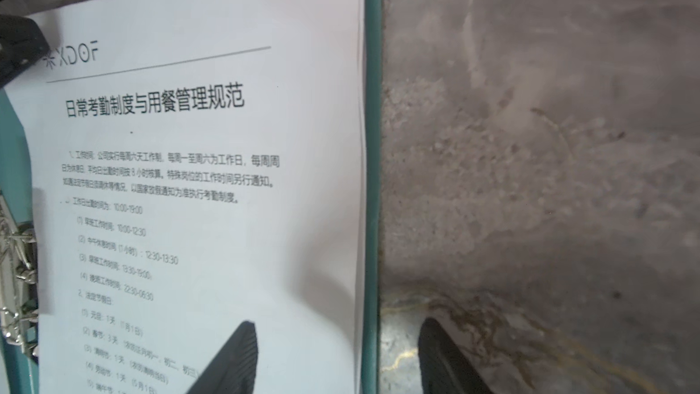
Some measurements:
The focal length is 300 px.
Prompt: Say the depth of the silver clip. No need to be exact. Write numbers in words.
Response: eighteen centimetres

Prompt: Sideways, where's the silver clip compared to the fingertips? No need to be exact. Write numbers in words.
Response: left by nineteen centimetres

